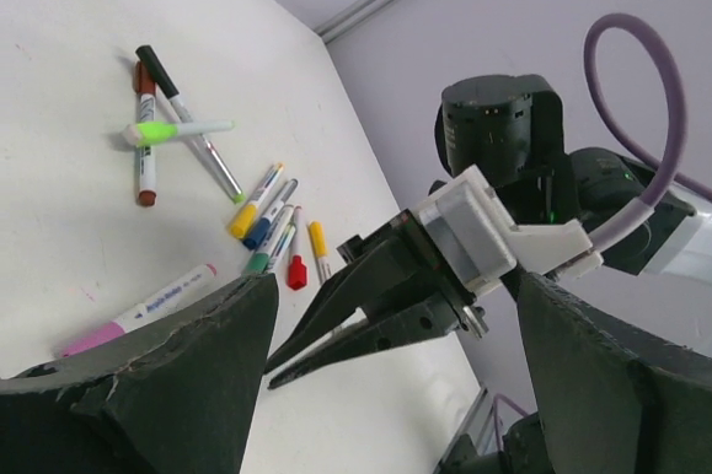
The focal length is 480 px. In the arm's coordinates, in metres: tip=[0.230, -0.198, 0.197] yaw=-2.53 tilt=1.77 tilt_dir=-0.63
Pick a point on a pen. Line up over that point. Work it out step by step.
Pen: at (145, 54)
Going straight down, the gripper lands at: (25, 471)
Gap right in the picture ~ -0.127 m, ignoring height (the point only appears right of the landing spot because of the viewpoint)
Gap up in the picture ~ 0.255 m
Picture right, in the arm's axes = (cos(yaw), sin(yaw)) = (cos(-2.53), sin(-2.53)) = (-0.819, -0.574)
Picture up, in the arm's axes = (-sin(yaw), cos(yaw)) = (0.574, -0.819)
Move = gap right * picture right + gap up * picture up = -0.127 * (-0.819, -0.574) + 0.255 * (0.574, -0.819) = (0.250, -0.136) m
New position = tip + move = (0.230, -0.198) + (0.250, -0.136) = (0.480, -0.334) m
Distance to move = sqrt(0.250**2 + (-0.136)**2) = 0.285 m
Lined up before the move (within 0.02 m)? 0.285 >= 0.02, so no
